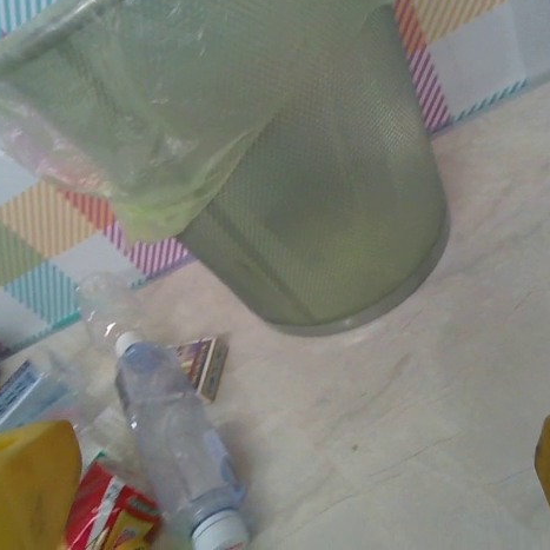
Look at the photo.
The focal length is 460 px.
Q: Align with the small flat box at pixel (x=201, y=365): left or right? Answer in JSON.
A: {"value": "left"}
Q: Along the viewing direction, how far away is the small flat box at pixel (x=201, y=365) in mm? Answer in JSON.
A: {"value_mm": 414}
